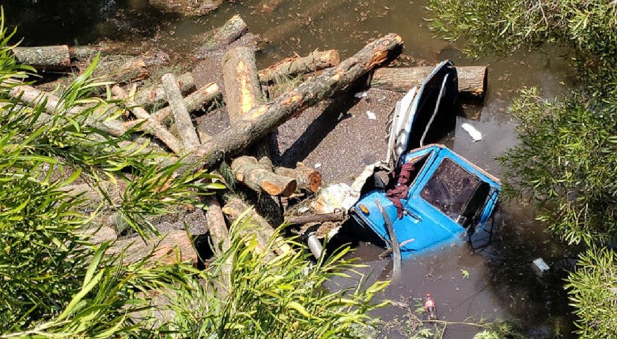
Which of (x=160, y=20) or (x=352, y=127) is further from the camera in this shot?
(x=160, y=20)

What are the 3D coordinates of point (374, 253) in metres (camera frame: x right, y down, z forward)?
(0.93, 1.19, 8.50)

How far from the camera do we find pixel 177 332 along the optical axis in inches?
130

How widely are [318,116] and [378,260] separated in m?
2.83

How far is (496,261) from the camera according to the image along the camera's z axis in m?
8.38

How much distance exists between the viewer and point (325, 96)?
9414 millimetres

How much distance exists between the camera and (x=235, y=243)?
3705 millimetres

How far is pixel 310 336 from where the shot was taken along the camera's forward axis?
3549mm

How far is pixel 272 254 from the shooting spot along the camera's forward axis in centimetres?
747

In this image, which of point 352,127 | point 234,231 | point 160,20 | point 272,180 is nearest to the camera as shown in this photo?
point 234,231

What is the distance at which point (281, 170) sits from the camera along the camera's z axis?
8648 millimetres

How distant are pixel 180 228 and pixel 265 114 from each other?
2.02 meters

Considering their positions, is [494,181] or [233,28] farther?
[233,28]

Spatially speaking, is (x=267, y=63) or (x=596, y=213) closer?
(x=596, y=213)

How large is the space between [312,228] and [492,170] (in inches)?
117

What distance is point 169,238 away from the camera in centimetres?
744

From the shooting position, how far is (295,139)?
9.73 meters

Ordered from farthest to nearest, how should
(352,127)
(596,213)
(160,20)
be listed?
(160,20) > (352,127) > (596,213)

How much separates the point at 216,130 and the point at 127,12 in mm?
4138

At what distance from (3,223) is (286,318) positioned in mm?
1621

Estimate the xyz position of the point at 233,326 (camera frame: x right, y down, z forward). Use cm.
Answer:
(-43, 90, 344)

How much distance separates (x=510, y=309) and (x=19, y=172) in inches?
261

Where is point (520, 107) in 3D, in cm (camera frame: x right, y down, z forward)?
(229, -67, 651)
